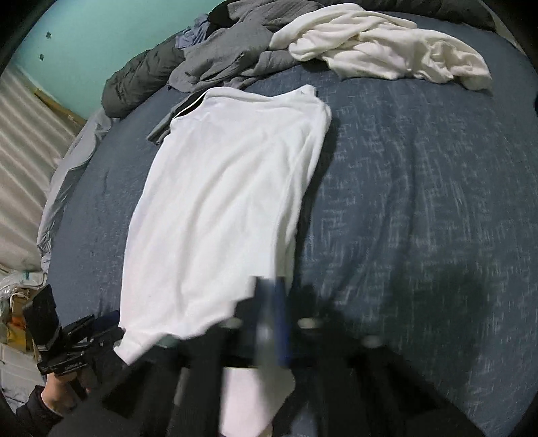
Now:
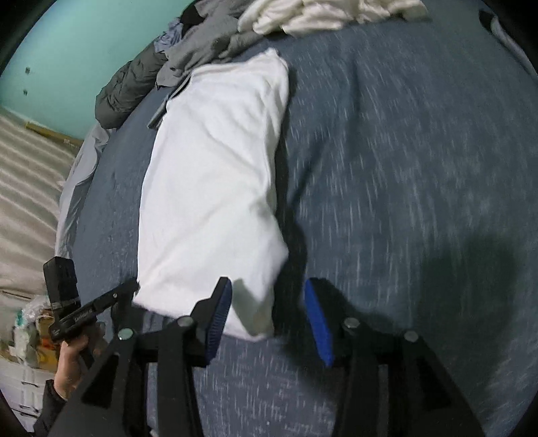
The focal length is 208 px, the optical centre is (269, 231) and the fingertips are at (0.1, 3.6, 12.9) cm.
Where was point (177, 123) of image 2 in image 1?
[179, 152]
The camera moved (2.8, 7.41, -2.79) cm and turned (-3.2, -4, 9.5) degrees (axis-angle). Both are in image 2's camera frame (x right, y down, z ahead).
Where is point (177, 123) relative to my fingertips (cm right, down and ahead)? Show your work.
In image 1: (179, 152)
Lens distortion: too large to triangulate
Depth ≈ 24.7 cm
Right of the camera ≈ -13.2 cm
Down from the camera ≈ -15.5 cm
From the fingertips = (right, down, depth) - fingertips = (-13.2, -15.5, 24.7) - (0.1, 3.6, 12.9) = (-13.3, -19.1, 11.8) cm
Between the fingers? no
